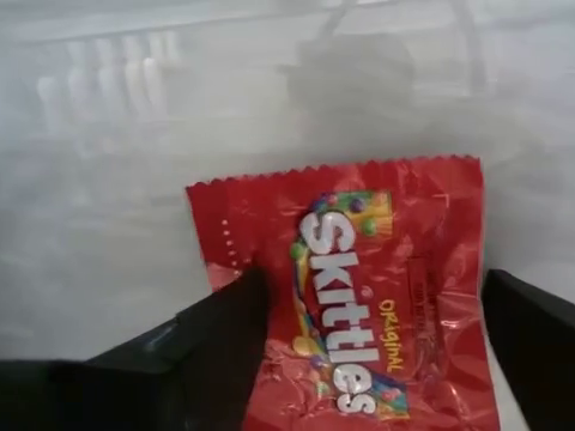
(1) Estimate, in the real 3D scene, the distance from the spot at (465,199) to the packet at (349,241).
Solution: Approximately 0.027 metres.
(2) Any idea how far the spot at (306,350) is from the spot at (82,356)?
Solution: Approximately 0.079 metres.
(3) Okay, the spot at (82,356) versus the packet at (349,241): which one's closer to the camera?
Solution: The packet at (349,241).
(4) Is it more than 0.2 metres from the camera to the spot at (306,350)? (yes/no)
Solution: No.
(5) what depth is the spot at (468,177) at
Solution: Approximately 0.080 metres.
